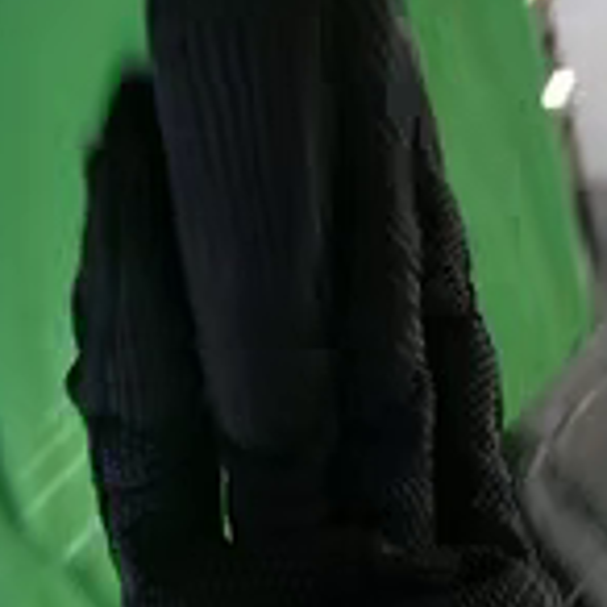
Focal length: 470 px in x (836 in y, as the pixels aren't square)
point (x=559, y=14) depth estimate = 284 centimeters
range to point (x=517, y=318) = 129 centimeters
Euclidean distance point (x=559, y=14) to point (x=60, y=6) = 284 centimeters
range to point (x=43, y=47) = 114 centimeters
distance camera to point (x=542, y=76) = 122 centimeters
depth reading for point (x=538, y=293) = 129 centimeters
real distance point (x=517, y=318) to point (x=542, y=76) = 37 centimeters
point (x=60, y=6) observed depth = 114 centimeters
